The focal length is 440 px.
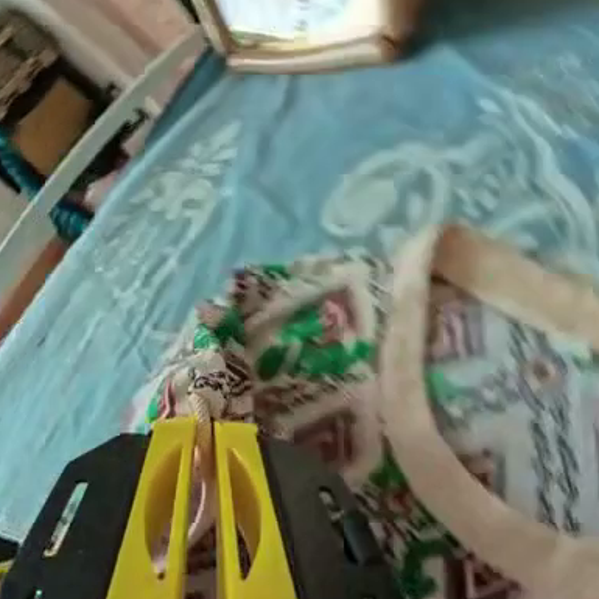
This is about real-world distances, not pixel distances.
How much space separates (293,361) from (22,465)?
398 millimetres

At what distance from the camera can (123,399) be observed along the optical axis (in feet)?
1.304

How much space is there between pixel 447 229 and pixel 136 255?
1.396ft

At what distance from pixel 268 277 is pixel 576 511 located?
0.269 meters

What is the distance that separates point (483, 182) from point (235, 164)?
1.069ft

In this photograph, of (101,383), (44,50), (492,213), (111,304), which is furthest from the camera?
(44,50)

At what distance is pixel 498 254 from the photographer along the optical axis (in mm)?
266

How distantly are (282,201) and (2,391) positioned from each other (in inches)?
21.93

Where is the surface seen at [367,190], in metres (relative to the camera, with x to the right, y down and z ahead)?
(0.059, -0.093, 0.379)

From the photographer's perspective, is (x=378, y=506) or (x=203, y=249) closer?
(x=378, y=506)

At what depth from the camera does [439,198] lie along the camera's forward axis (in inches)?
12.93

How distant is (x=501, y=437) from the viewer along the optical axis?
0.204m

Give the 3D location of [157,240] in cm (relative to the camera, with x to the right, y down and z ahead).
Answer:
(-18.0, -8.3, 55.8)

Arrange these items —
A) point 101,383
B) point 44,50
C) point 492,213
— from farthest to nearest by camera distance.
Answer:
point 44,50 > point 101,383 > point 492,213

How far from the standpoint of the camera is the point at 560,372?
0.208m

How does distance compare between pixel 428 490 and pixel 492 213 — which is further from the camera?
pixel 492 213

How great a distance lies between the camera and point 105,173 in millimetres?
2079

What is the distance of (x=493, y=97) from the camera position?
0.360 metres

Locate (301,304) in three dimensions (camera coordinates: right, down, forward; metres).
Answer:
(0.001, 0.003, 0.328)

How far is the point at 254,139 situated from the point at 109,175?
5.846 ft

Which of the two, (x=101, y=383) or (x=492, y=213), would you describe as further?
(x=101, y=383)

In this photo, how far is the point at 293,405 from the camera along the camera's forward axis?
0.279 meters

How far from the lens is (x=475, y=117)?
358 mm
